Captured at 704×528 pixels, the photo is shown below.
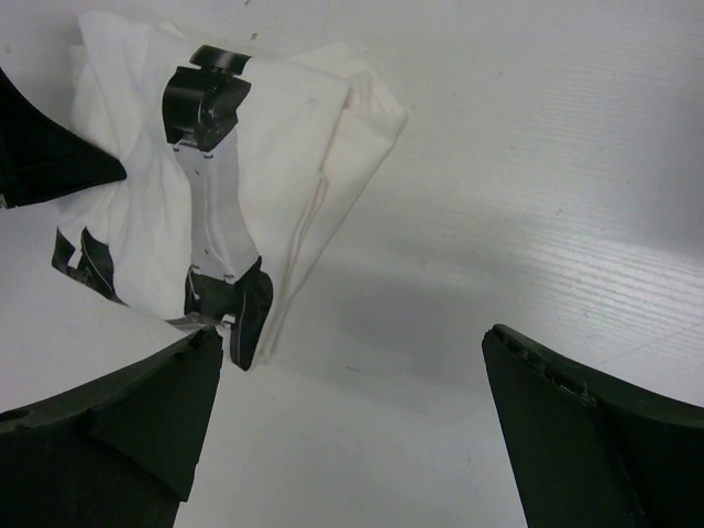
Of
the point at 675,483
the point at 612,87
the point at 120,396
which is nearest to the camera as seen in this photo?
the point at 675,483

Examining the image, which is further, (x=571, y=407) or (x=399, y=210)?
(x=399, y=210)

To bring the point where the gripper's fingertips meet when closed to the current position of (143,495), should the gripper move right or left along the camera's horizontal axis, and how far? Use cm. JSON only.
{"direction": "left", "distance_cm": 4.5}

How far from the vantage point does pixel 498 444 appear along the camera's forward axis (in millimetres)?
270

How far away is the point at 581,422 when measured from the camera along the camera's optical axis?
8.5 centimetres

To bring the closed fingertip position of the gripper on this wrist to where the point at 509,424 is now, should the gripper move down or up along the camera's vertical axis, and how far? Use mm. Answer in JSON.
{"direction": "down", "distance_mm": 22}

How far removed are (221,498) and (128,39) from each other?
0.349 meters

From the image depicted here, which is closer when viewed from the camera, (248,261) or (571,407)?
(571,407)

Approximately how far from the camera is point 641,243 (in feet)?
0.801

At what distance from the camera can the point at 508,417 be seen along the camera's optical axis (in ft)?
0.411

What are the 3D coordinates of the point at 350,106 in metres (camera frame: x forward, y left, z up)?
(0.295, 0.005, 0.110)

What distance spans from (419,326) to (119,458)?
0.218 meters

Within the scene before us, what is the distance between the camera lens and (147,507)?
0.095m

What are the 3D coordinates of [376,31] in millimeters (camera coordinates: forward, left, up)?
(289, -13, 158)

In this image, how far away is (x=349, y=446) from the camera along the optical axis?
30.0 cm

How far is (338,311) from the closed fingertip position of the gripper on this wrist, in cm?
15.3

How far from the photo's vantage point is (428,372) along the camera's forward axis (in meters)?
0.283

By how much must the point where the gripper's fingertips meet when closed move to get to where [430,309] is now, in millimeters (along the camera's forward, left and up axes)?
(133, -50, -4)

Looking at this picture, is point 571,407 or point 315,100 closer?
point 571,407

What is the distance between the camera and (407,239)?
0.936 feet

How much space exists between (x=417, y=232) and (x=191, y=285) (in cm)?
15.6

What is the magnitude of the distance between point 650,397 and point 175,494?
11.2 cm

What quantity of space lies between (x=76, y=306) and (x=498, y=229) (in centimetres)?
35.6

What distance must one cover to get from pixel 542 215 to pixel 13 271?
45.6 cm

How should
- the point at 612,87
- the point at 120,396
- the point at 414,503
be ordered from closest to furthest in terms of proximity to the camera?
the point at 120,396 → the point at 612,87 → the point at 414,503

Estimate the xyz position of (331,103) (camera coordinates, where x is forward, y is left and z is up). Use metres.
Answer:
(0.291, 0.017, 0.110)

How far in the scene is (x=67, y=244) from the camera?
0.332 m
